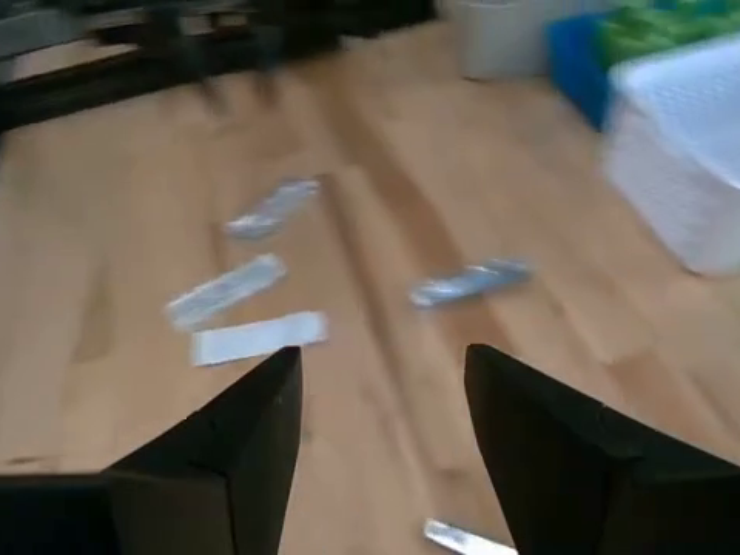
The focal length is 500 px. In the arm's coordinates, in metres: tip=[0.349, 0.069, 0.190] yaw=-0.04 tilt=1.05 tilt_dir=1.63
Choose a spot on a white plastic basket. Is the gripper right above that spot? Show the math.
White plastic basket: at (716, 144)
Spot straight below the gripper: (425, 548)
Offset right in the picture ≈ 0.271 m
Offset up in the picture ≈ 0.296 m
Picture right, in the arm's axes = (cos(yaw), sin(yaw)) = (cos(-0.04), sin(-0.04)) = (0.999, -0.040)
Picture up, in the arm's axes = (-sin(yaw), cos(yaw)) = (0.040, 0.999)
Move = offset right × picture right + offset up × picture up = 0.271 × (0.999, -0.040) + 0.296 × (0.040, 0.999) = (0.283, 0.285) m
Target = tip + move = (0.349, 0.069) + (0.283, 0.285) = (0.632, 0.354) m
Length of the move = √(0.283² + 0.285²) = 0.402 m
Lined up (within 0.02 m)? 0.402 ≥ 0.02, so no
